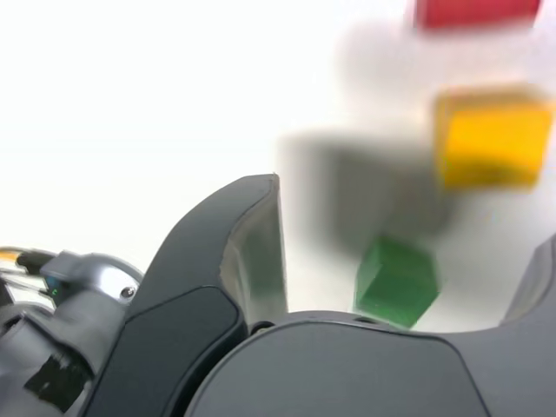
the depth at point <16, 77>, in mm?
That's 246 millimeters.
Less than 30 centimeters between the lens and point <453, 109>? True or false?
true
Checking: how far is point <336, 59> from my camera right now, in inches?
Roughly 7 inches.
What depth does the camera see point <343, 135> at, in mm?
207 millimeters, roughly.
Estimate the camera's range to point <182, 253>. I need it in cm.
Its depth is about 9 centimeters.
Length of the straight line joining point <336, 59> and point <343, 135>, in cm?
Around 4 centimeters, point to point.
